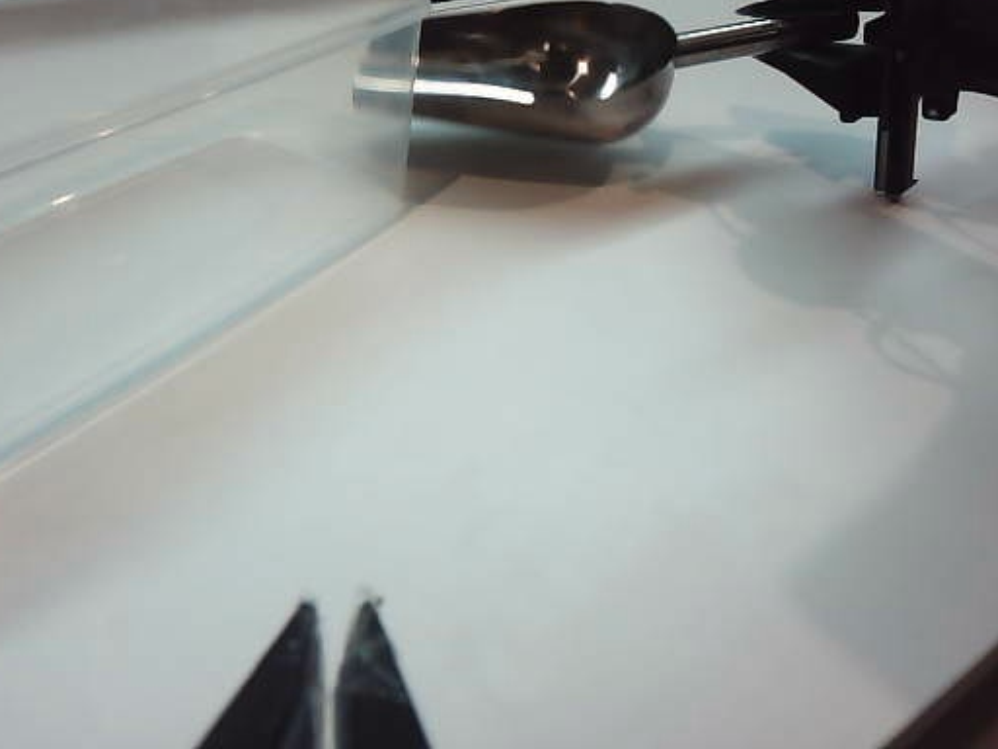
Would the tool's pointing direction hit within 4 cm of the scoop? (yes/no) No
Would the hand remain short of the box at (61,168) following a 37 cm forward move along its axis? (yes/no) No
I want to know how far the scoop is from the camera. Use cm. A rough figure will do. The scoop appears at a camera distance of 42 cm.
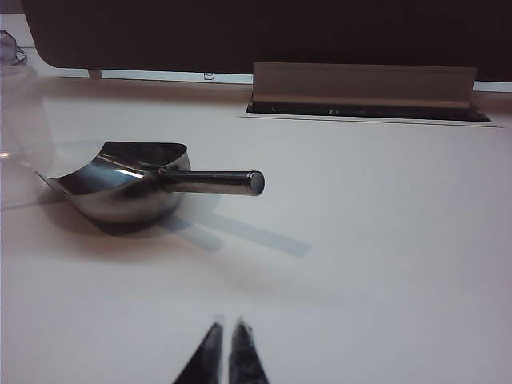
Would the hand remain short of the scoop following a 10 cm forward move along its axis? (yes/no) Yes
